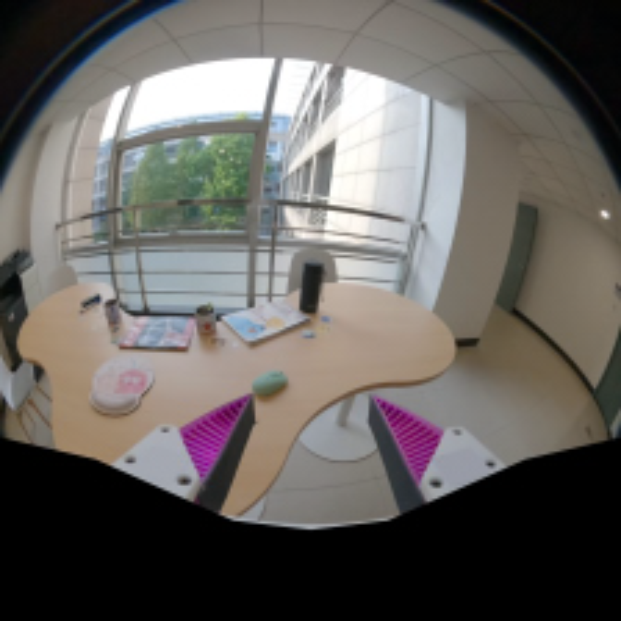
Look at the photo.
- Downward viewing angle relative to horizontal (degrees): 28
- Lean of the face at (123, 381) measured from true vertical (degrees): 89
